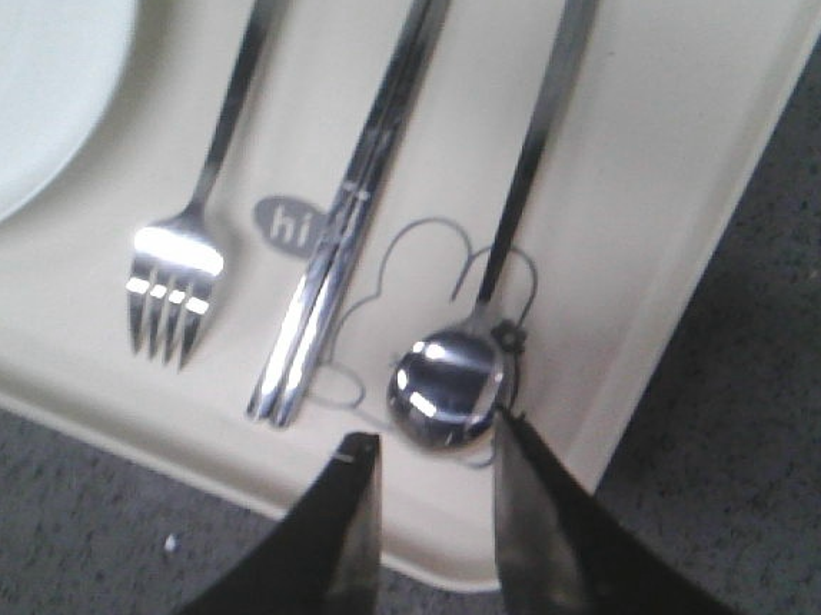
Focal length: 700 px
Determine whether the fork seen at (178, 266) is down or up from the spoon seen at (451, 384) in the image. Answer in JSON. -> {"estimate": "up"}
If the robot picked up the spoon seen at (451, 384), which horizontal direction would it need to carry it to reach the fork seen at (178, 266)? Answer in JSON. -> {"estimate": "left"}
Keeping the tray seen at (698, 49) where it is, which way must the fork seen at (178, 266) be moved to reach it, right or left? Answer in JSON. -> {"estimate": "right"}
If the tray seen at (698, 49) were picked up and set down at the round white plate seen at (53, 23), which way would it have moved across the image: left or right? Answer in JSON. -> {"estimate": "left"}
In the displayed image, does the spoon seen at (451, 384) lie down or up relative to the round white plate seen at (53, 23)? Answer in JSON. -> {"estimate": "down"}
